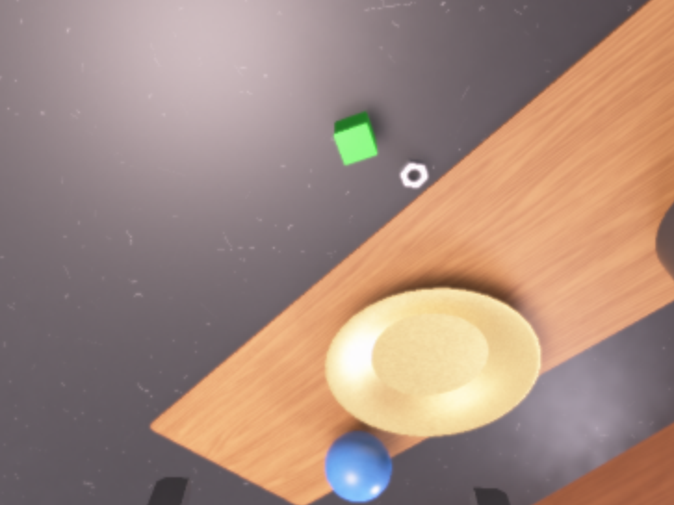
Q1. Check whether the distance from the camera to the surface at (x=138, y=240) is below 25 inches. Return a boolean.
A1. True

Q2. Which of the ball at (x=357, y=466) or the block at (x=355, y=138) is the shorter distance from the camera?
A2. The block

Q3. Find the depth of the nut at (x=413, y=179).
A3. Around 15.1 inches

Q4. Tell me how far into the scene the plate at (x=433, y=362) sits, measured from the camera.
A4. Around 19.0 inches

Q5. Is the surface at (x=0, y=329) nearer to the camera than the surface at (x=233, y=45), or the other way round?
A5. The surface at (x=233, y=45)

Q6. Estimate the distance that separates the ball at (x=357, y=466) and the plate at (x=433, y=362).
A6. Around 4.8 inches

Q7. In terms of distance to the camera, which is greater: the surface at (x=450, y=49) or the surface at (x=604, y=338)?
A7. The surface at (x=604, y=338)

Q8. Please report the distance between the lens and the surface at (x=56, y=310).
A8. Around 18.4 inches

